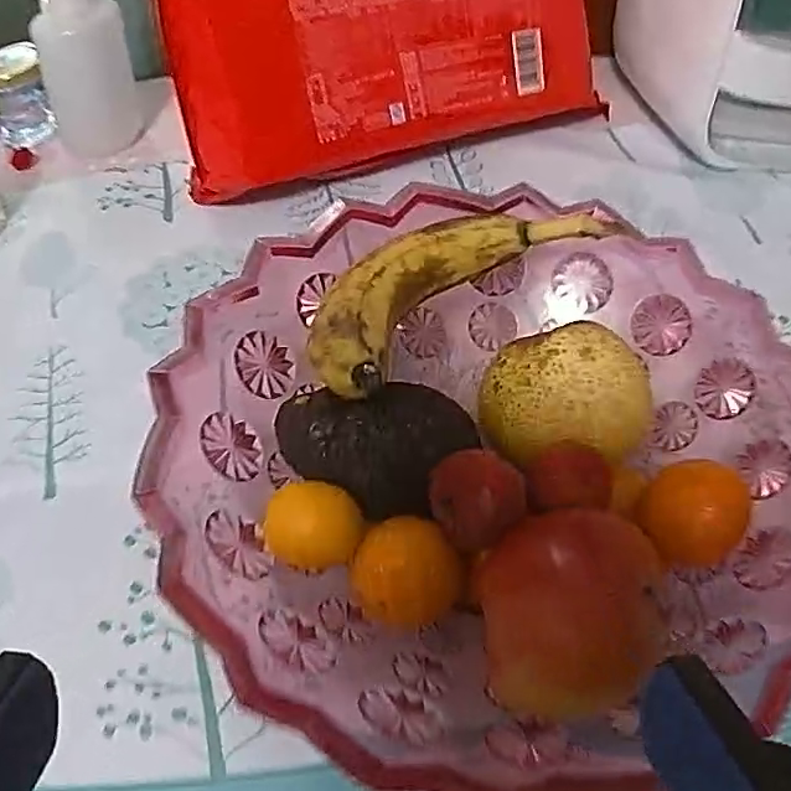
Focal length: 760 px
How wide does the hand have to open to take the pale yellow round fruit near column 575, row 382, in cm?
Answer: 4.5
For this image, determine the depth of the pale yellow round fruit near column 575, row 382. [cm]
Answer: 27.5
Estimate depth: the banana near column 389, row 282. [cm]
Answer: 29.7
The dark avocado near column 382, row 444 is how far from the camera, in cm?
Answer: 27.5
